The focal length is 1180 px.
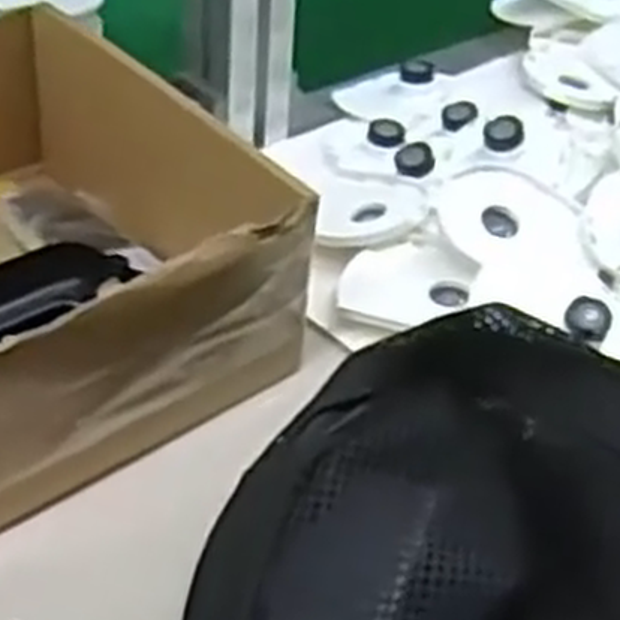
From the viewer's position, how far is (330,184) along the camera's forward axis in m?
0.589

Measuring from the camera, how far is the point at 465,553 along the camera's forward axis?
0.347 meters

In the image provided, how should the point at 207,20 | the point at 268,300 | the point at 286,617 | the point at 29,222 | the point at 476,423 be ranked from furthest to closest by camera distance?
the point at 207,20, the point at 29,222, the point at 268,300, the point at 476,423, the point at 286,617

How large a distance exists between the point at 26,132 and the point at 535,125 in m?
0.245

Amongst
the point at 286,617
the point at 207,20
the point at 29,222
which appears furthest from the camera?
the point at 207,20

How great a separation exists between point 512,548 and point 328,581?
0.058m

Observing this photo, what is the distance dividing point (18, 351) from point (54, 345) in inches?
0.48

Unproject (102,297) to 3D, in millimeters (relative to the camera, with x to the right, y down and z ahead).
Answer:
(-66, -4, 384)

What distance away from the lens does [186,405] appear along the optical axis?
453 mm

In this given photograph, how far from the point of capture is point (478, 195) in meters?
0.529

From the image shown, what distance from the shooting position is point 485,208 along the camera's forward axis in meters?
0.525

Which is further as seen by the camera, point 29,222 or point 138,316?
point 29,222

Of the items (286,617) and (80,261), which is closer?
(286,617)

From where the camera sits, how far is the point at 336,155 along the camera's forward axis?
61.7 centimetres

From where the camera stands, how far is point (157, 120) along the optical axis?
50.0 cm

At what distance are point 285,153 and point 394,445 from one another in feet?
0.966

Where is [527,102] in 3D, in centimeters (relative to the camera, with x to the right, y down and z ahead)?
(11.4, -10.8, 62.0)

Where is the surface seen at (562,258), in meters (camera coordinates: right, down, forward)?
(0.111, -0.023, 0.515)

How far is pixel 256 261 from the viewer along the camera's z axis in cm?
42.4

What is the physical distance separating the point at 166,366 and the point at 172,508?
2.01 inches

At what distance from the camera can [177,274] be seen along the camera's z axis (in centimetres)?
40.2

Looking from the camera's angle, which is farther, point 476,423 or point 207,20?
point 207,20

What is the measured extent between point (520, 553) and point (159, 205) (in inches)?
9.57
